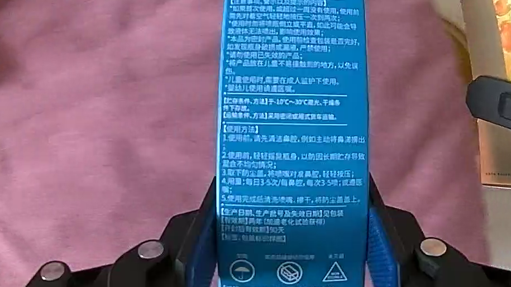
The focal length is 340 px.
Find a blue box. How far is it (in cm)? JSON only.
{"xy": [293, 84], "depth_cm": 10.9}
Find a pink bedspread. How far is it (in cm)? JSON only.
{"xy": [95, 173], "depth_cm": 18.0}
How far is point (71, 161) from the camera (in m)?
0.18
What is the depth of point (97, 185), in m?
0.18
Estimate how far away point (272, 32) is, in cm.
11.0
